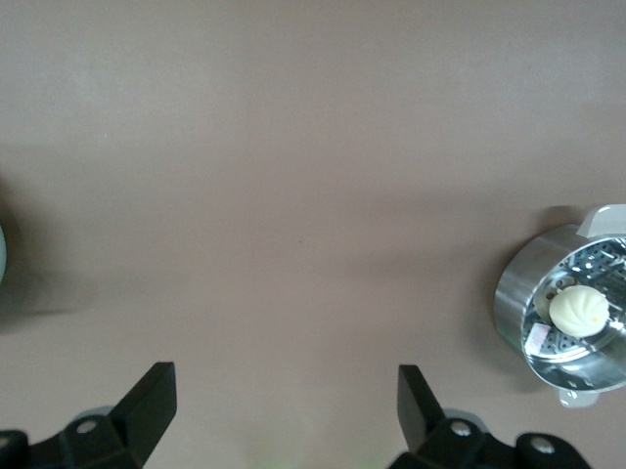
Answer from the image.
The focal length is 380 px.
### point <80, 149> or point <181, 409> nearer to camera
Point <80, 149>.

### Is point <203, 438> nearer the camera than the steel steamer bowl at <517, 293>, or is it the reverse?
The steel steamer bowl at <517, 293>.

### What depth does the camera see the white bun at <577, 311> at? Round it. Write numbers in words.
Fifty-four centimetres.

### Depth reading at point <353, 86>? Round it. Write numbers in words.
Forty-nine centimetres.

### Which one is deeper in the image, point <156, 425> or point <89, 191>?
Point <89, 191>.

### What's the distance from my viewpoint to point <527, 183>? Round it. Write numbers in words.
Fifty-four centimetres.

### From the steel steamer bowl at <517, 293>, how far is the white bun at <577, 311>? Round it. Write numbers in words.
Ten centimetres.

